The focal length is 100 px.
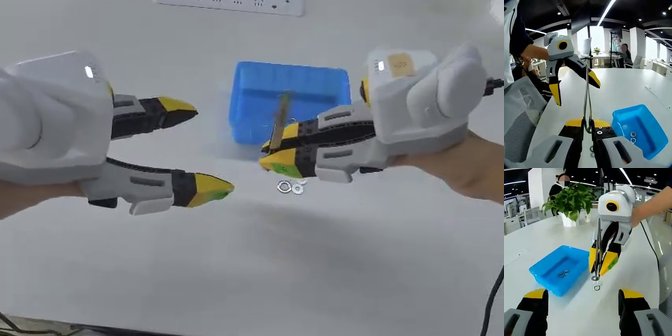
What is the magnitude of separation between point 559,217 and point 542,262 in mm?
979

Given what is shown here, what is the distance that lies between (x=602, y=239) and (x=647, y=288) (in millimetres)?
203

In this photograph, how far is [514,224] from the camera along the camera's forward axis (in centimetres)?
188.0

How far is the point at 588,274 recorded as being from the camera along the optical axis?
0.980 feet

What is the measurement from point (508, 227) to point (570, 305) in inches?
103.67

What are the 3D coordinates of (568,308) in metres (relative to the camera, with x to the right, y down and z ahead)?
(-0.045, 0.136, 0.197)

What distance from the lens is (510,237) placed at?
0.619 meters

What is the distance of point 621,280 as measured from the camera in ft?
0.884

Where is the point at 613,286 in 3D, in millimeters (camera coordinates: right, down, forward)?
(73, 98, 252)

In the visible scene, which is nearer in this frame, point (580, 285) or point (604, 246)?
point (604, 246)

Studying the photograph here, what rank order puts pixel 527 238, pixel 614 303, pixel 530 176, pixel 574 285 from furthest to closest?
pixel 530 176, pixel 527 238, pixel 574 285, pixel 614 303

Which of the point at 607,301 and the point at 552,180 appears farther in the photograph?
the point at 552,180

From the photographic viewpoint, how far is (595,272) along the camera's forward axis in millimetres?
175

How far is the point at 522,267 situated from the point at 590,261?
30.0cm

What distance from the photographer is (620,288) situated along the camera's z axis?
9.57 inches

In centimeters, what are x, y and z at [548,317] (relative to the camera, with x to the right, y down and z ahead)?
(-8.7, 15.4, 16.9)

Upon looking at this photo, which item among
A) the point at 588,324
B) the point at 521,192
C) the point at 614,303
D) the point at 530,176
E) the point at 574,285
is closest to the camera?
the point at 588,324

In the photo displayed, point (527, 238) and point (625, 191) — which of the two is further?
point (527, 238)

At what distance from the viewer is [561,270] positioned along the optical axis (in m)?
0.309

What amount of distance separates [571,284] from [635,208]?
28.3 centimetres

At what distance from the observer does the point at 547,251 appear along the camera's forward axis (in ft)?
1.364

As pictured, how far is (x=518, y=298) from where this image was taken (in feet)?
0.650

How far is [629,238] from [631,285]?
0.338 meters
